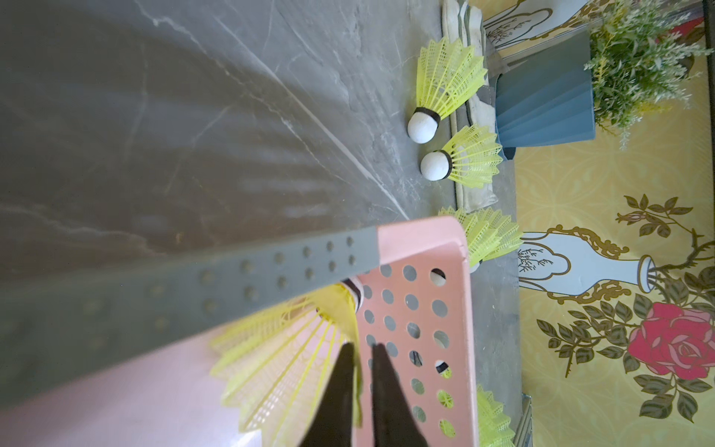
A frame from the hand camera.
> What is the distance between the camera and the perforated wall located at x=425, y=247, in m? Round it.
0.09 metres from the camera.
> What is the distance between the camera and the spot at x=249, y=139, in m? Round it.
0.13 metres from the camera.
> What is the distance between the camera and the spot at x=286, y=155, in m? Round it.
0.14 metres from the camera.
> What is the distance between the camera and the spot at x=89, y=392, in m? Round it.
0.08 metres from the camera.
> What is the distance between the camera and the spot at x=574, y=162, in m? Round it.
0.52 metres from the camera.
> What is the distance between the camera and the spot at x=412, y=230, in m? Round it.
0.08 metres from the camera.
